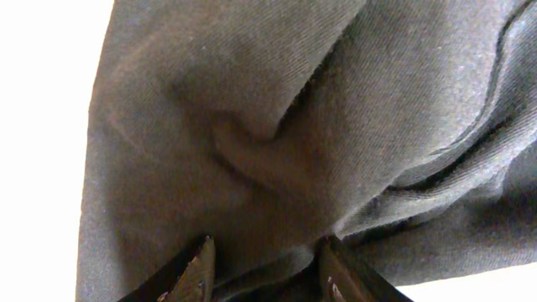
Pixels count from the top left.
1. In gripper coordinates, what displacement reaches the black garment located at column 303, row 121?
1.2 centimetres to the right, 4.4 centimetres up, 0.9 centimetres forward
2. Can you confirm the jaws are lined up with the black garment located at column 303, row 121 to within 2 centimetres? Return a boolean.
false
